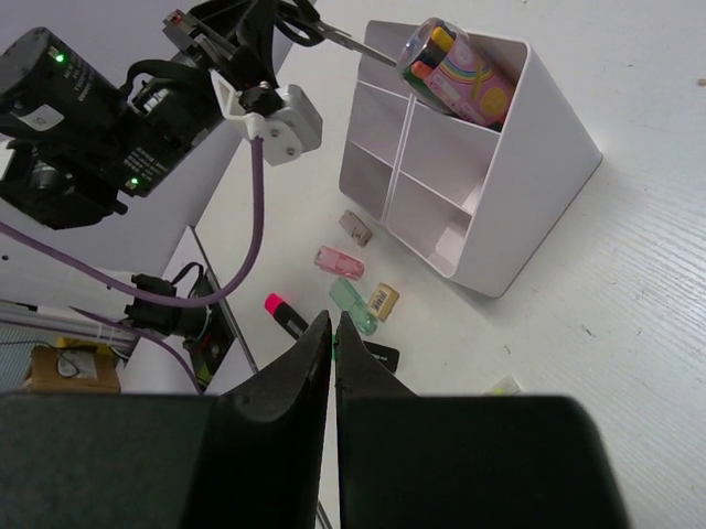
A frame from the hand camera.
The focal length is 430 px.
| camera depth of the point at (683, 346) | 10.3 inches |
| more remote of the point at (537, 326) and the point at (463, 94) | the point at (537, 326) |
| depth reading for the point at (478, 304) | 14.7 inches |
| larger camera distance the point at (393, 36) or the point at (159, 81) | the point at (393, 36) |
| distance between the point at (393, 36) and the point at (463, 94) | 5.0 inches |
| camera depth of the point at (622, 62) | 13.4 inches |
